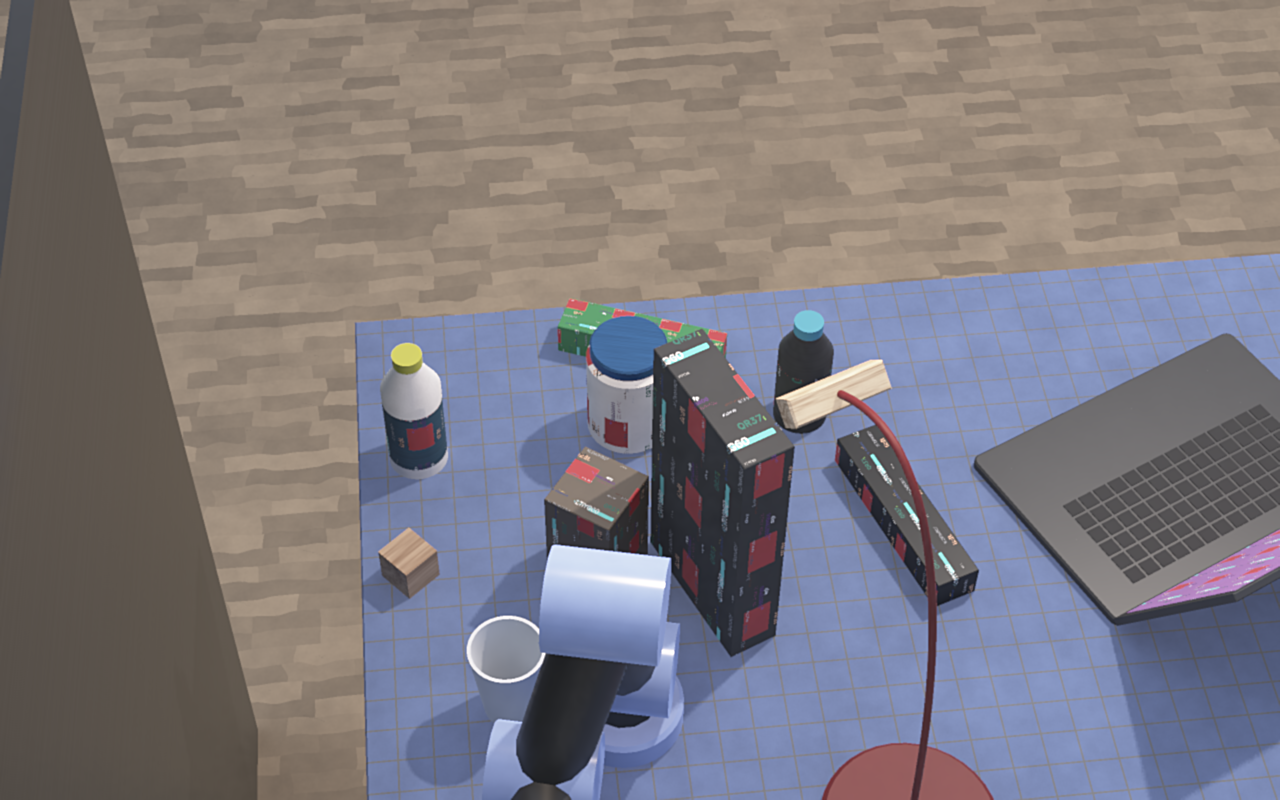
### How far is the laptop at pixel (x=1157, y=485) away from the bottle at pixel (x=802, y=362), in metres? Answer in JSON.
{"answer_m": 0.39}

### distance point (x=893, y=541) and the jar at pixel (x=622, y=383)
Use metres. Answer in JSON.
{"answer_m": 0.31}

### Point (x=819, y=520) to the block at pixel (x=409, y=563), how far, in metres? Answer in JSON.
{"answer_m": 0.42}

### Could you tell me how far apart point (x=796, y=355) and point (x=1212, y=467) really are, in metres? Answer in JSON.
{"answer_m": 0.45}

### What is the depth value of the jar at pixel (x=622, y=383), in metres? Answer in JSON.
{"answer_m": 2.08}

### Taking depth into account, what's the distance between point (x=685, y=527) and point (x=1046, y=737), in metres? Answer in JSON.
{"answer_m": 0.39}

### How far from the camera would you say the laptop at pixel (x=1157, y=485) is, in metres? Answer in JSON.
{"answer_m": 2.12}

### Checking: how far is the block at pixel (x=409, y=563) from my camera right now, in metres? Answer in JSON.
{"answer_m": 2.02}

